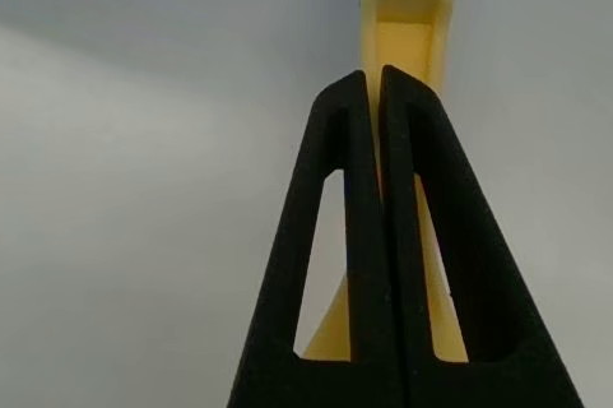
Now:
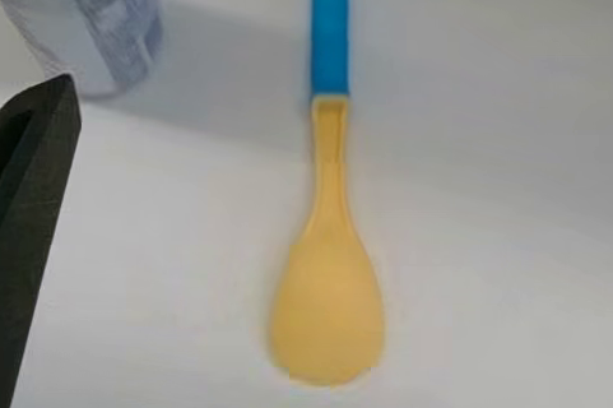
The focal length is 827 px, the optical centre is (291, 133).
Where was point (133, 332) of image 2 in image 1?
out of view
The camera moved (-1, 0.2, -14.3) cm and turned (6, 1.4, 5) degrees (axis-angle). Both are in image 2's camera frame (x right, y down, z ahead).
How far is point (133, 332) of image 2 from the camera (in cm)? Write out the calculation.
In image 1: out of view, so can't triangulate
Depth by eye ≈ 32.8 cm
